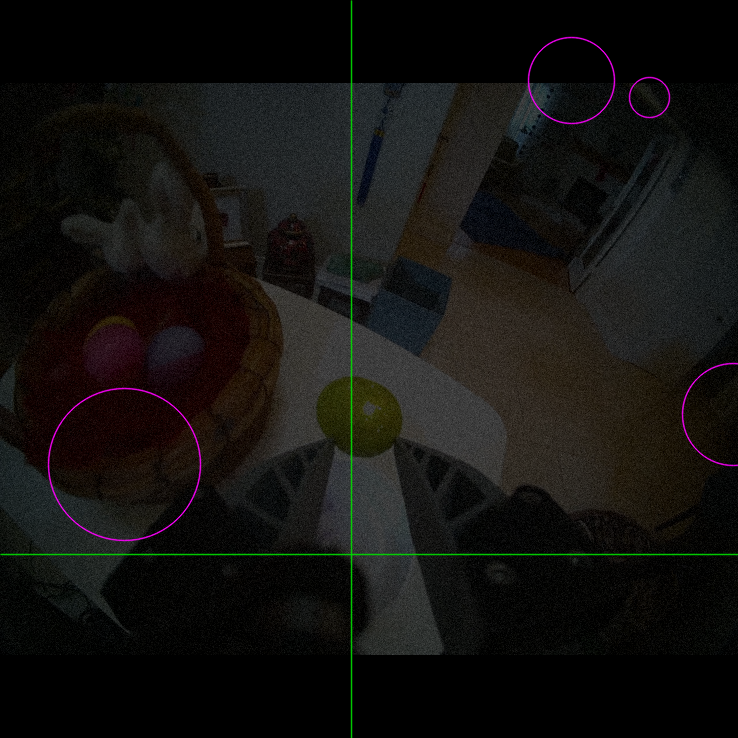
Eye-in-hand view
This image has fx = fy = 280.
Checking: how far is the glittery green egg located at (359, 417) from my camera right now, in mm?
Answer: About 112 mm.
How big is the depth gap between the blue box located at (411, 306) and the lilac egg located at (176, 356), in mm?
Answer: About 1109 mm.
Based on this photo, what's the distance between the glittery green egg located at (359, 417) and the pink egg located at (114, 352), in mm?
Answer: About 162 mm.
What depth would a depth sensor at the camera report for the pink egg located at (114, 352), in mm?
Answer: About 154 mm.
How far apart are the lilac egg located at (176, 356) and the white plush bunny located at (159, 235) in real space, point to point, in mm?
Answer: About 118 mm.
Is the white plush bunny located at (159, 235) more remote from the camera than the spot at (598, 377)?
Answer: No.
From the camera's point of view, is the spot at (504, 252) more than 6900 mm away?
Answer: No.
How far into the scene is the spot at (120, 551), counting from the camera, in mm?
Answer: About 194 mm.
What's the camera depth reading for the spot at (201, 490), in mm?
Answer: About 72 mm.
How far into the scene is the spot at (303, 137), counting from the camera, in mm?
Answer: About 1082 mm.
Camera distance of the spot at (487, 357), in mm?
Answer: About 1721 mm.
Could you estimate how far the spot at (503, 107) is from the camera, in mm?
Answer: About 1665 mm.
